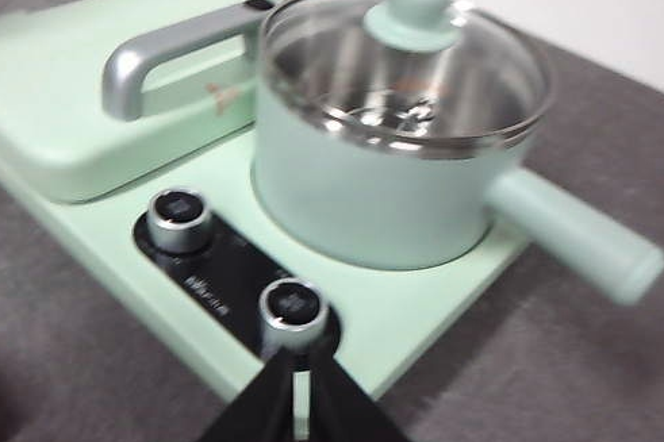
- To aim at the lid at (398, 68), must I shift up or down in what my camera sees?
- Up.
- Please report the left/right offset of the lid at (398, 68) from the gripper.
- Right 5.3 cm.
- What's the approach-axis offset to the lid at (398, 68) from the fingertips?
- Approximately 23.1 cm.
